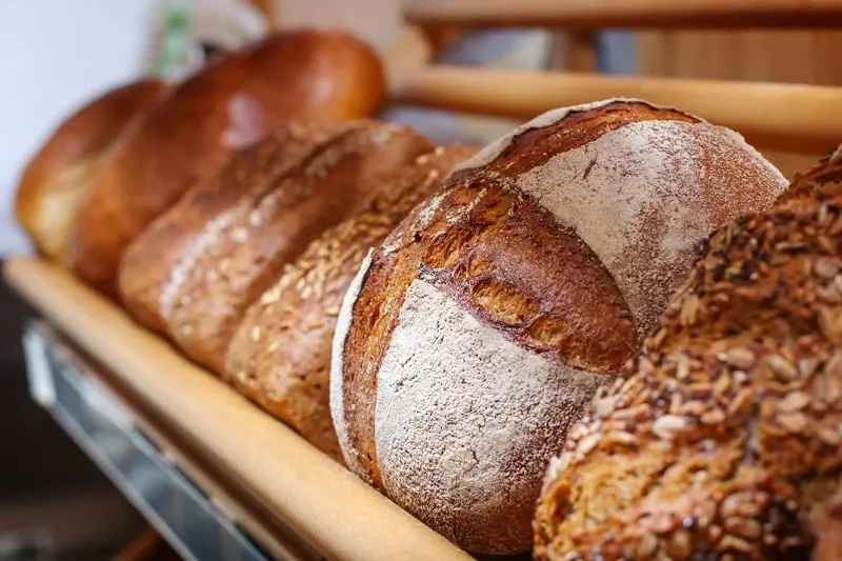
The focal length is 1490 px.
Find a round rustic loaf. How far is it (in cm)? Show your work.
Pixel: (523, 305)
Endpoints: (372, 482), (684, 116)
Apparent size = √((684 - 372)² + (482 - 116)²) = 481 px
True size ≈ 21.0 cm
Distance = focal length · true size / apparent size = 1490 · 21.0 / 481 = 65.1 cm
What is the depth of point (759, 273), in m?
0.543
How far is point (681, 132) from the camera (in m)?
0.665
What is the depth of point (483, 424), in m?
0.633
